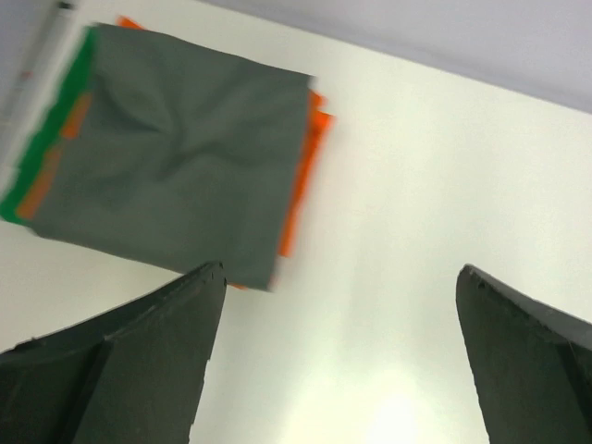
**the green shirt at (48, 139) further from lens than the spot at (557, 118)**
Nope.

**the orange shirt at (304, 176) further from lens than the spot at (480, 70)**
Nope.

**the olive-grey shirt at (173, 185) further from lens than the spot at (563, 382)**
Yep.

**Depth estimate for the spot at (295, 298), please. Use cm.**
39.9 centimeters.

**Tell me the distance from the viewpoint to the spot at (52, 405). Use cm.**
6.6 centimeters.

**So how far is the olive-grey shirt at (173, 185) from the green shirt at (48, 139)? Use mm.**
122 millimeters.

